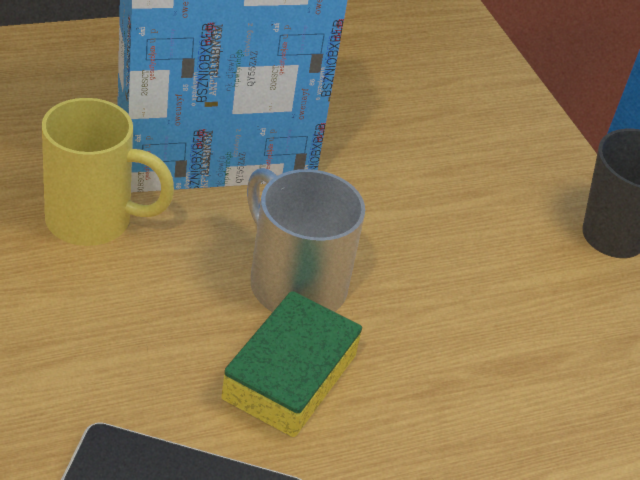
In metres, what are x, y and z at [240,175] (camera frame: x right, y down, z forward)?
(-0.067, -0.055, 1.012)

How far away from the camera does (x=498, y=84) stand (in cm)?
118.0

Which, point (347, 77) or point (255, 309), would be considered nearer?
point (255, 309)

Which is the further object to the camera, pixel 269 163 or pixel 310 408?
pixel 269 163

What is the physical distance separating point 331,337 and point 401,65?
1.332ft

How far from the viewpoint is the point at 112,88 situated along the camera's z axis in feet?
3.585

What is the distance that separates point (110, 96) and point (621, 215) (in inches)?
18.25

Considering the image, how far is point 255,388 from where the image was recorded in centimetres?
82.3

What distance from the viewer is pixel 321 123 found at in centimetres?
99.3

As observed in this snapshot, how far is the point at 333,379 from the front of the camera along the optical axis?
0.864 metres

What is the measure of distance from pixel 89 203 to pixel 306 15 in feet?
0.721

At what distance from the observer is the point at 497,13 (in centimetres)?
283.9

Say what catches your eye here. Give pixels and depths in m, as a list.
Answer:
- mug [297, 254]: 0.870 m

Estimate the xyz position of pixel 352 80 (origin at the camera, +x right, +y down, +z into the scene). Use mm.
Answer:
(31, -154, 1152)

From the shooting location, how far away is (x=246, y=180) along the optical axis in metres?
1.017

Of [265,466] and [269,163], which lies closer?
[265,466]

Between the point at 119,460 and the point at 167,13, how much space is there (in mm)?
326

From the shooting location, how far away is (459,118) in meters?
1.131
